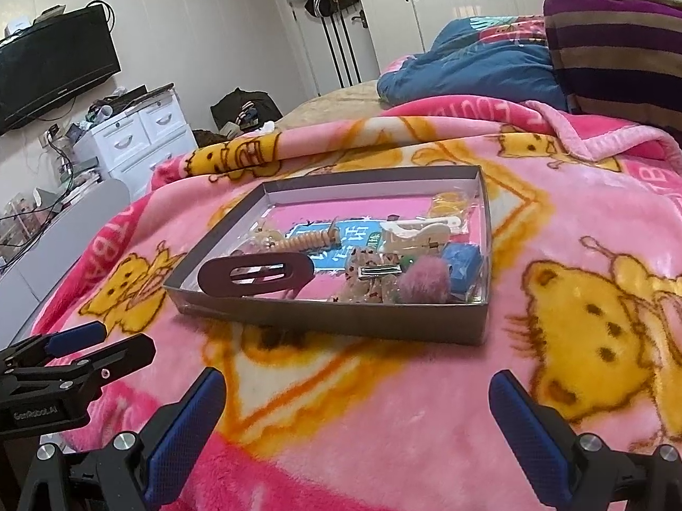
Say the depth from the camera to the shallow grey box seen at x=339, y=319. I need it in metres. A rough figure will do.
Roughly 0.23 metres from the viewpoint.

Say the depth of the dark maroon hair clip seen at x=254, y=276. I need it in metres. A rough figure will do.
Roughly 0.26 metres from the viewpoint.

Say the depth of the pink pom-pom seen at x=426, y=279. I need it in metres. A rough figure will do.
Roughly 0.21 metres from the viewpoint.

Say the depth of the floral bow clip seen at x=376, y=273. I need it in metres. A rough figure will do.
Roughly 0.25 metres from the viewpoint.

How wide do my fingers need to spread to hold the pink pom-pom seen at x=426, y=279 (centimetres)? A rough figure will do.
Something like 3 centimetres.

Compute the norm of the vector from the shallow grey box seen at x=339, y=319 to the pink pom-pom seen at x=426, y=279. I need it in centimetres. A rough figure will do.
Roughly 7 centimetres.

